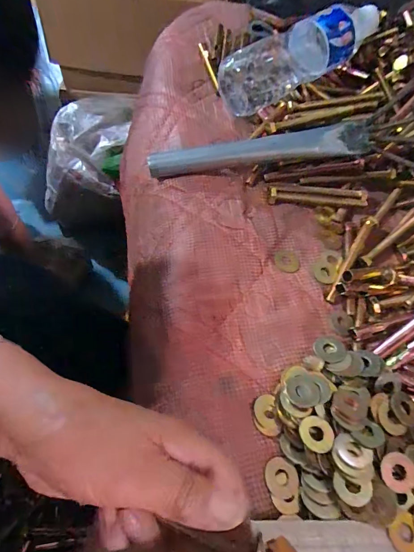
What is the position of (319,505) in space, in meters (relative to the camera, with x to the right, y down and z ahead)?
(0.075, 0.153, 0.221)

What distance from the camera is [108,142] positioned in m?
0.715

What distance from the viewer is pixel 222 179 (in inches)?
14.04

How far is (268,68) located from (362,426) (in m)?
0.386

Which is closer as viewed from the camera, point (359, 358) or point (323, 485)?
point (323, 485)

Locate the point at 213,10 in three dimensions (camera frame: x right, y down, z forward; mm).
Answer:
(10, -399, 523)

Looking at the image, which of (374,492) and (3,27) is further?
(3,27)

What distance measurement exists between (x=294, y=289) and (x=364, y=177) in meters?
0.163

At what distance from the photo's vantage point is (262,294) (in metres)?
0.300

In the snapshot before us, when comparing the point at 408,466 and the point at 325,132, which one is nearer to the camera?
the point at 408,466

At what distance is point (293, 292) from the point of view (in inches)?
12.08

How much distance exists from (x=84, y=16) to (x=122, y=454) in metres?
0.938

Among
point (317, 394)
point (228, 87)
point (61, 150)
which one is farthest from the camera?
point (61, 150)

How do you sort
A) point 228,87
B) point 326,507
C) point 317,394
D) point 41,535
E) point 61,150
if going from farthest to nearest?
point 61,150
point 41,535
point 228,87
point 317,394
point 326,507

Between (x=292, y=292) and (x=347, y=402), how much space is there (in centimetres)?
10.1

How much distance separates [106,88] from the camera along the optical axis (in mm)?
832

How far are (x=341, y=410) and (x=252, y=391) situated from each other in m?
0.067

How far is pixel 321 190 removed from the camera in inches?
14.55

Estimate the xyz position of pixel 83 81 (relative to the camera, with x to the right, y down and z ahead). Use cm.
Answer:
(-30.1, -47.1, 83.0)

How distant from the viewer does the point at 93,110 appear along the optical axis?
79.8 cm

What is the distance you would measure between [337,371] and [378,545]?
0.368ft

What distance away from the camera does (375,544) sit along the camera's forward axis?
209 mm

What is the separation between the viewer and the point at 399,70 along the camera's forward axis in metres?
0.423
